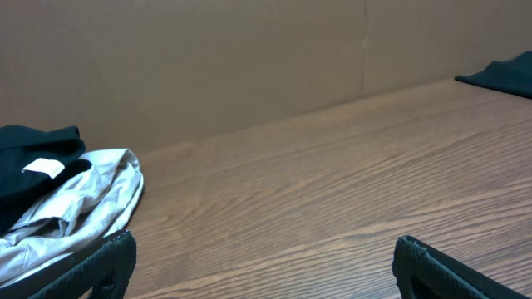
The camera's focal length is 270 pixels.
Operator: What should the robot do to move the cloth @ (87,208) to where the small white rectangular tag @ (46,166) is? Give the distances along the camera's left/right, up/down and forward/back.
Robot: left 2.9 centimeters, up 5.7 centimeters, back 3.1 centimeters
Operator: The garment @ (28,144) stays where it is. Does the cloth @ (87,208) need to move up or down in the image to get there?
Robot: up
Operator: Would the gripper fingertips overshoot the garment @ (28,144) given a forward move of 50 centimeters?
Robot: yes
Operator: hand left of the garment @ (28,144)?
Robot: no
